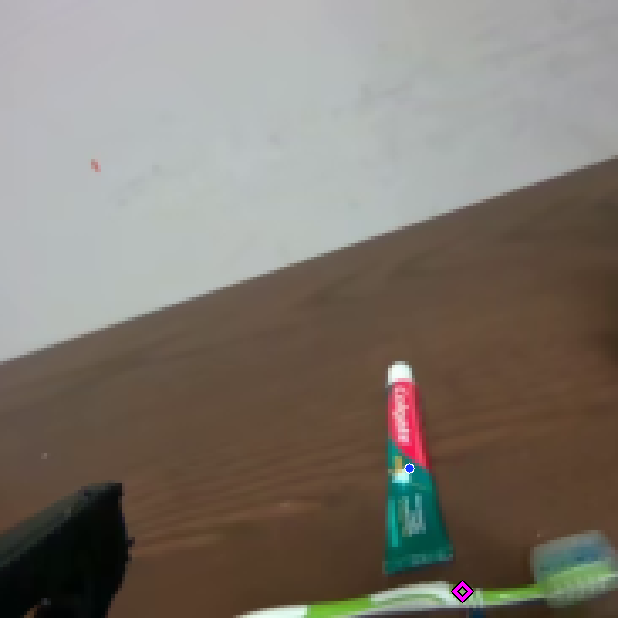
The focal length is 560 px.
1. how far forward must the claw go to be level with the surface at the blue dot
0.167 meters
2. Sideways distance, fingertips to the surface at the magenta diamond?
right 0.037 meters
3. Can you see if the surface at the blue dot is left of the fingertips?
no
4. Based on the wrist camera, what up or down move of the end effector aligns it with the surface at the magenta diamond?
down 0.150 meters
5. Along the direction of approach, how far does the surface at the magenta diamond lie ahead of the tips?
0.097 meters
